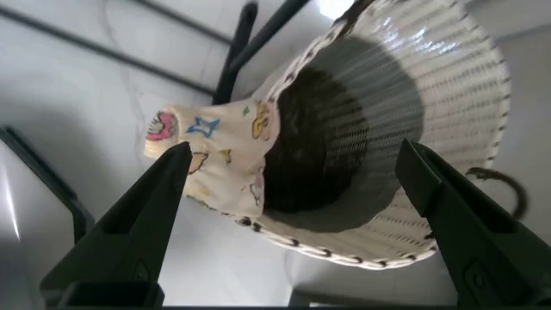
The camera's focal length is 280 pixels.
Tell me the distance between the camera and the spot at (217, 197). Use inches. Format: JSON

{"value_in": 9.0}

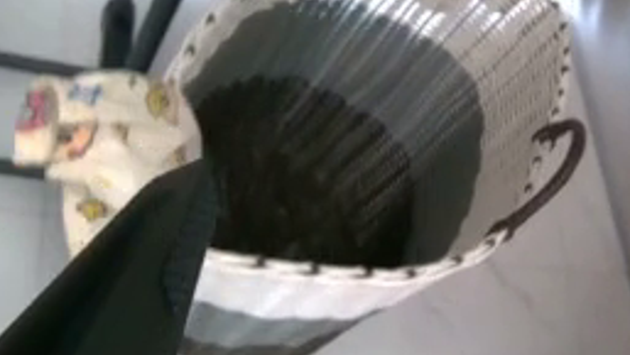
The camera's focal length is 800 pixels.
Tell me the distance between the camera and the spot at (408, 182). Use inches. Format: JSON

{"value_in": 42.2}

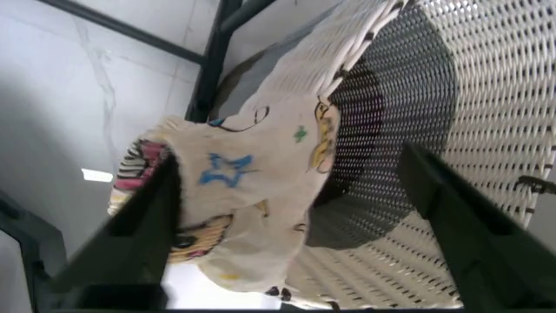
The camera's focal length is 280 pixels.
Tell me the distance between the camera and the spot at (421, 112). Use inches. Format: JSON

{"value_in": 22.3}

